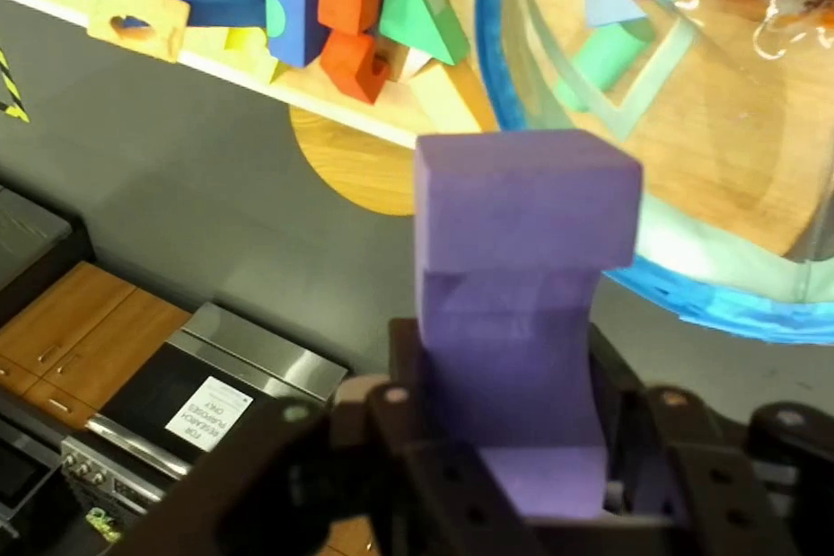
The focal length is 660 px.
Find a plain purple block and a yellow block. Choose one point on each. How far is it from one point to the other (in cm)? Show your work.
Plain purple block: at (527, 196), depth ≈ 12.0 cm
Yellow block: at (447, 88), depth ≈ 57.2 cm
Offset across the image ≈ 16.5 cm
Depth offset = 57.2 - 12.0 = 45.2 cm
Total distance = sqrt(offset across the image^2 + depth offset^2) = sqrt(16.5^2 + 45.2^2) = 48.1 cm
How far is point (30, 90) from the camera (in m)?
2.762
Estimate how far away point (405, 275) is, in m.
2.330
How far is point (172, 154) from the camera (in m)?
2.549
